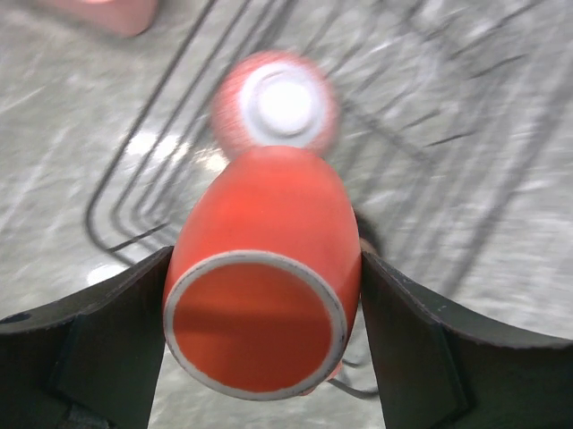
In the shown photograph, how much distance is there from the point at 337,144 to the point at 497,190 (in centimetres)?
19.3

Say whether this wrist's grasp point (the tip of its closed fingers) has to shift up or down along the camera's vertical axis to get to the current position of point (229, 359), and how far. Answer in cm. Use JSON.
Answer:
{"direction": "down", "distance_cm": 2.7}

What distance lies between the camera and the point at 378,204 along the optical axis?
37.0 cm

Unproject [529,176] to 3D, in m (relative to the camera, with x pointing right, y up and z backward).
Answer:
(0.280, 0.046, -0.397)

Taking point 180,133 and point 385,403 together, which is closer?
point 385,403

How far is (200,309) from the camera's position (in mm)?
104

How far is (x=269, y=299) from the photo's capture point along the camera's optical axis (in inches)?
4.01

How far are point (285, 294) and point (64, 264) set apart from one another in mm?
306

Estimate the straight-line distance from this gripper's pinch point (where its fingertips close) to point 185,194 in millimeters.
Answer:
213

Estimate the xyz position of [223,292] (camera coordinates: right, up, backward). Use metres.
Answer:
(-0.018, -0.022, -0.102)

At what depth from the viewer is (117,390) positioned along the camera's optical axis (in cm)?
9.1

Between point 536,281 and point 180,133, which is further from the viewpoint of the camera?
point 536,281

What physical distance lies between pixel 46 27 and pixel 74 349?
354 mm

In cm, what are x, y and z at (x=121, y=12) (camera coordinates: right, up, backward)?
(-14.2, 17.7, -30.1)

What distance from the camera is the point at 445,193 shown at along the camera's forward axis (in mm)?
382

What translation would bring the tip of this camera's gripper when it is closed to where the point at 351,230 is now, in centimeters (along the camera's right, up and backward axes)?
(3.1, 1.3, 1.6)

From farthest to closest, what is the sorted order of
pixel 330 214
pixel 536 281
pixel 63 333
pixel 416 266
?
pixel 536 281 > pixel 416 266 > pixel 330 214 > pixel 63 333

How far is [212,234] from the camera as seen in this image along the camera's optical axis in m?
0.107

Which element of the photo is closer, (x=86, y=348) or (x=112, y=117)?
(x=86, y=348)

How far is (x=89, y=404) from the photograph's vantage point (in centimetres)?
7.9

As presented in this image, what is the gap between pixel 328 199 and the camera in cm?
13.3

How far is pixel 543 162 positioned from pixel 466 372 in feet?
1.441

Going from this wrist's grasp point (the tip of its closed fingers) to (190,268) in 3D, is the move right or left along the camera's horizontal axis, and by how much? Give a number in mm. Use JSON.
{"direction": "left", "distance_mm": 22}

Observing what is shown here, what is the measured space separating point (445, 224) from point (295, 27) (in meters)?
0.261

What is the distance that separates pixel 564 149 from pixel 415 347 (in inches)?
17.60

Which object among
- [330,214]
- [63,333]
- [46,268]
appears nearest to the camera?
[63,333]

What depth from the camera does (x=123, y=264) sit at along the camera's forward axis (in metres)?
0.333
